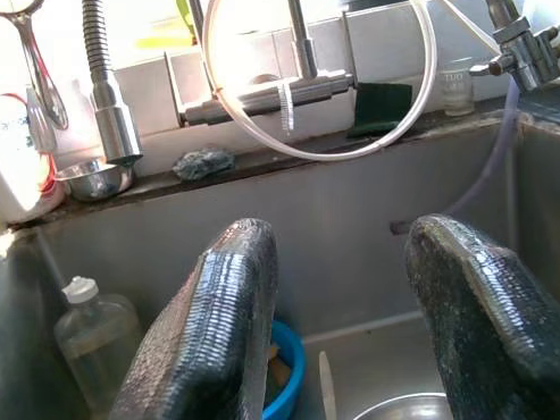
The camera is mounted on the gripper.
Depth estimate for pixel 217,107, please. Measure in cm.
46.9
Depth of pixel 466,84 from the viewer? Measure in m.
0.479
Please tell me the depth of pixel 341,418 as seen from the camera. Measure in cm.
42.6
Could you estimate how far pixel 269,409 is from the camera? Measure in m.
0.410
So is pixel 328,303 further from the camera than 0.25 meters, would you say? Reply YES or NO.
YES
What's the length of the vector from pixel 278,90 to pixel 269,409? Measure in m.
0.300
